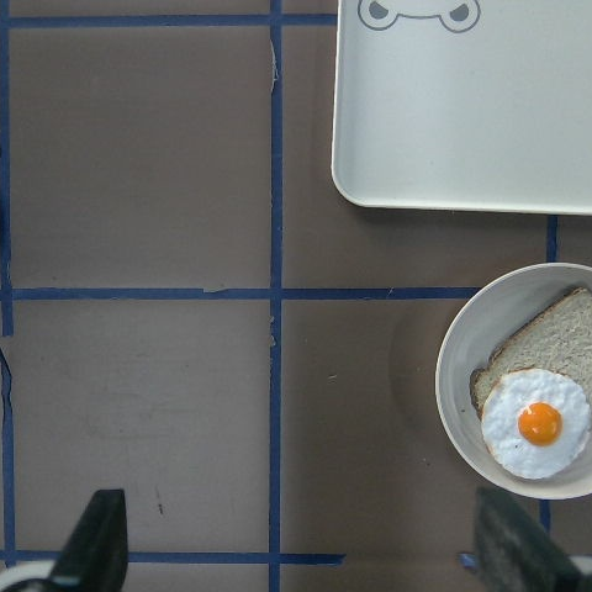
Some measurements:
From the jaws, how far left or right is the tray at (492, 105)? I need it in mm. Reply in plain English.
The left-right offset of the tray at (492, 105) with respect to the end effector is 193 millimeters right.
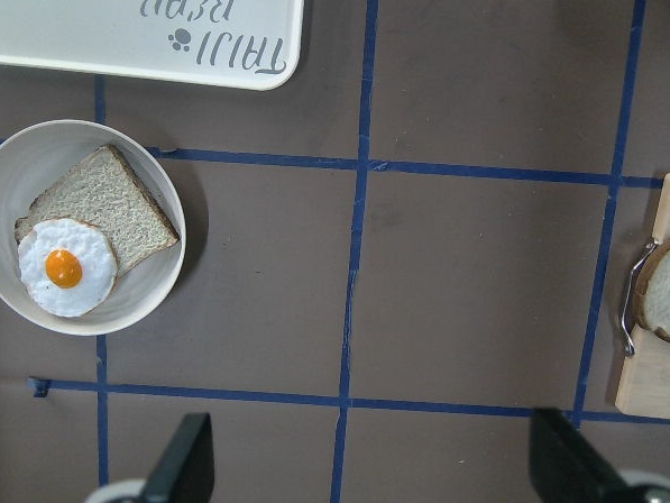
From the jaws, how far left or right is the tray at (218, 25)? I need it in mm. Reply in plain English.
The left-right offset of the tray at (218, 25) with respect to the end effector is 112 millimeters left.
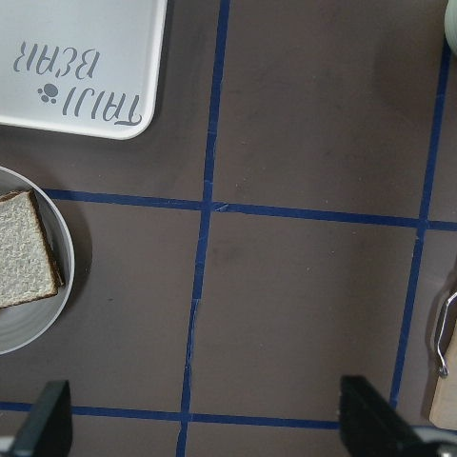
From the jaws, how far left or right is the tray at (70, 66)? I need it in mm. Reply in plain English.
The left-right offset of the tray at (70, 66) with respect to the end effector is 112 millimeters left.
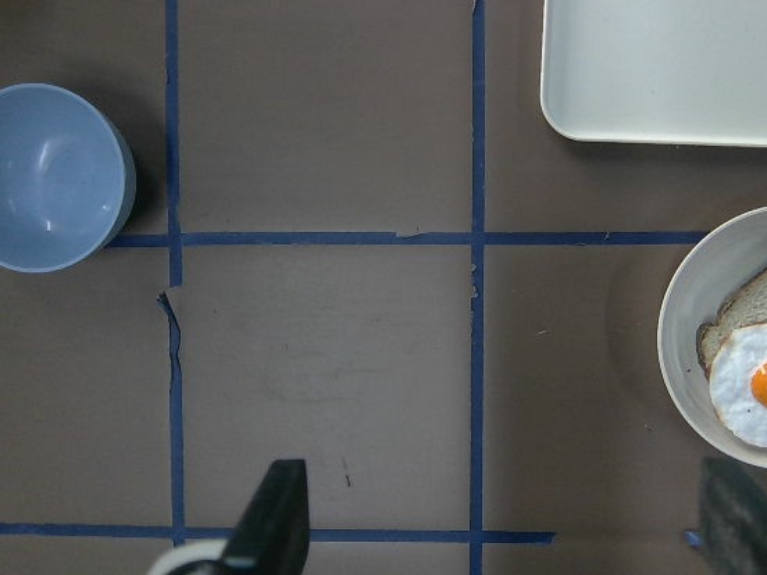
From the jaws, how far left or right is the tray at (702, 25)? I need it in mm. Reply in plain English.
The left-right offset of the tray at (702, 25) with respect to the end effector is 180 millimeters right.
